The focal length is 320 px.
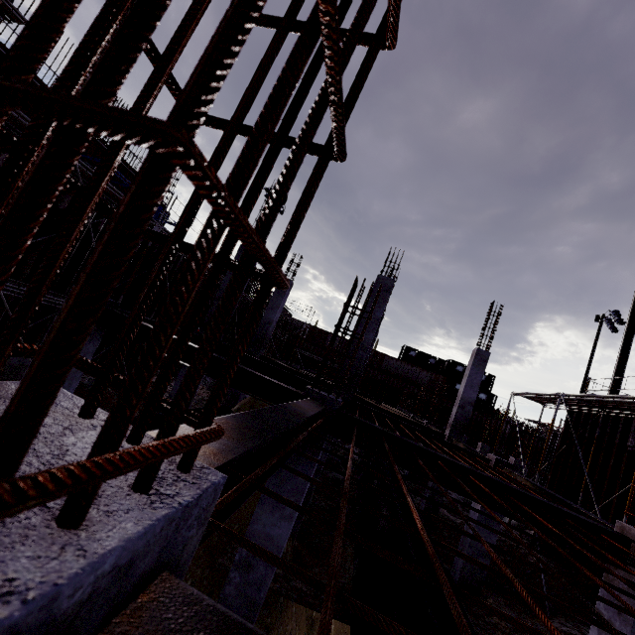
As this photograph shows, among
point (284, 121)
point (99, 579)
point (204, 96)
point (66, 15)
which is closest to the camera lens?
point (204, 96)

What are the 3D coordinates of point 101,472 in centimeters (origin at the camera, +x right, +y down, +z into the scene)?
(-28, 20, 41)

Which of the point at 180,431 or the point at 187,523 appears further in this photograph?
the point at 180,431

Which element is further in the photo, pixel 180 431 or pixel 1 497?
pixel 180 431

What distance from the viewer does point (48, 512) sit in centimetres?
45

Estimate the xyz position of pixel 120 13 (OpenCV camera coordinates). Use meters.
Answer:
(-0.41, -0.63, 0.66)

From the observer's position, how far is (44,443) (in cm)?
61

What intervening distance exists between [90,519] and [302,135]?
79cm

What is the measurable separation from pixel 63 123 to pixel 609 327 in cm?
3804

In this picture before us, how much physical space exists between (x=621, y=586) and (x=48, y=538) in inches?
268

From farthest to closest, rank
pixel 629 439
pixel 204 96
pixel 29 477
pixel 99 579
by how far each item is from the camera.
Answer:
pixel 629 439 > pixel 99 579 > pixel 204 96 > pixel 29 477

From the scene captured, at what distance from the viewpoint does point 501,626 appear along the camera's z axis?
24.2 ft

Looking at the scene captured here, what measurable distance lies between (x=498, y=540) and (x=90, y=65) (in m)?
16.2

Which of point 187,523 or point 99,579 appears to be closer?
point 99,579

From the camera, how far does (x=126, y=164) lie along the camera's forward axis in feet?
57.4

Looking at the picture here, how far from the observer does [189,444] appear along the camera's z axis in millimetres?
610

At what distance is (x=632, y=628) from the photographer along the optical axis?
3.99 meters

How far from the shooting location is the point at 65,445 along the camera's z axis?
63cm

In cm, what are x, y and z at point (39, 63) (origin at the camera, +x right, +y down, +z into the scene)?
(-40, -37, 46)

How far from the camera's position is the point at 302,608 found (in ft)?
20.1

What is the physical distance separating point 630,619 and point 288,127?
6.76 meters

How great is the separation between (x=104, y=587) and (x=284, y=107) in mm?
783

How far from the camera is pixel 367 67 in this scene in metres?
0.89
